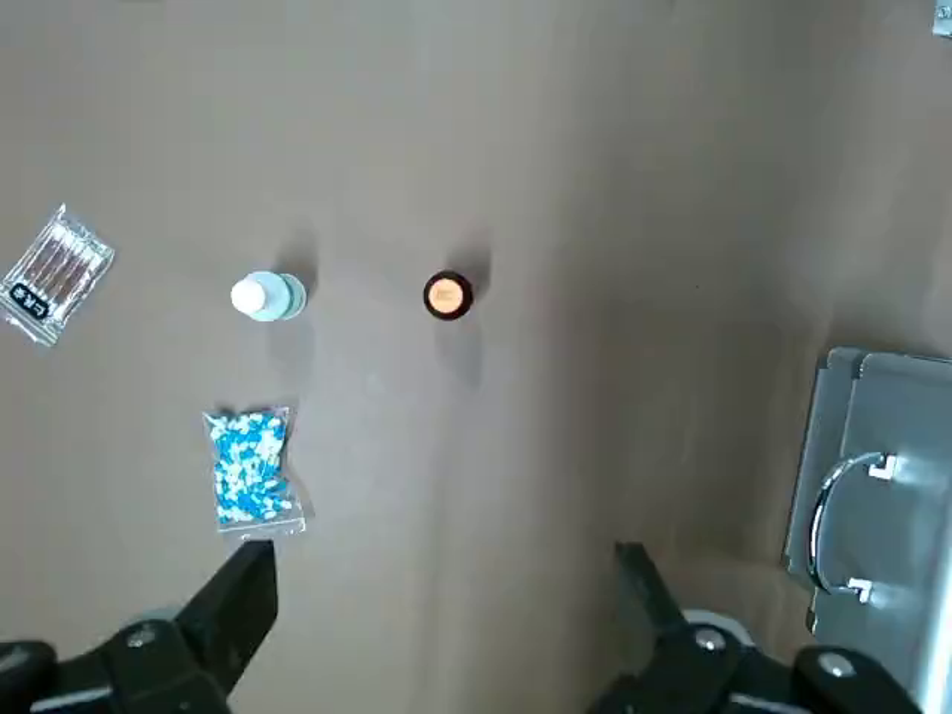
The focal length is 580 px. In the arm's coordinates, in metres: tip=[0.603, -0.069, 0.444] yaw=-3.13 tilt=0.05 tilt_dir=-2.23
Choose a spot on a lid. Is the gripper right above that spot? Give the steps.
Lid: pixel (876, 493)
Where the gripper would land: (465, 375)
Offset right in the picture ~ 0.309 m
Offset up in the picture ~ -0.071 m
Picture right, in the arm's axes = (cos(yaw), sin(yaw)) = (cos(-3.13), sin(-3.13)) = (-1.000, -0.012)
Picture up, in the arm's axes = (-sin(yaw), cos(yaw)) = (0.012, -1.000)
Move = offset right * picture right + offset up * picture up = 0.309 * (-1.000, -0.012) + (-0.071) * (0.012, -1.000) = (-0.310, 0.067) m
Target = tip + move = (0.603, -0.069) + (-0.310, 0.067) = (0.293, -0.002) m
Length of the move = sqrt((-0.310)**2 + 0.067**2) = 0.317 m
Lined up (within 0.02 m)? 0.317 >= 0.02, so no
